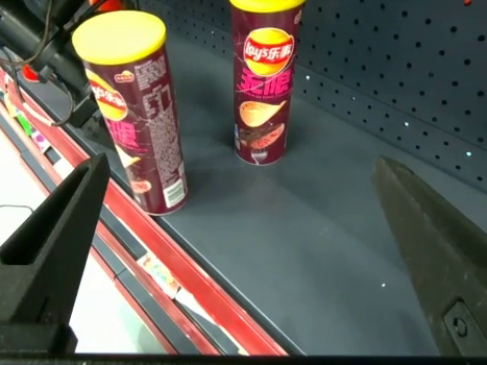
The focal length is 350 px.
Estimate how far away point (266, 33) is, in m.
0.31
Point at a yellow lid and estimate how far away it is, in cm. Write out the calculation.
Pixel: (122, 35)
Opposite edges: (73, 44), (165, 30)
Size in the image = √((165 - 73)² + (44 - 30)²) = 93 px
Actual size ≈ 7.0 cm
Distance from the camera = focal length · actual size / size in the image = 350 · 7.0 / 93 = 26.3 cm
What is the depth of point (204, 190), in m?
0.43
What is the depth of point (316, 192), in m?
0.42
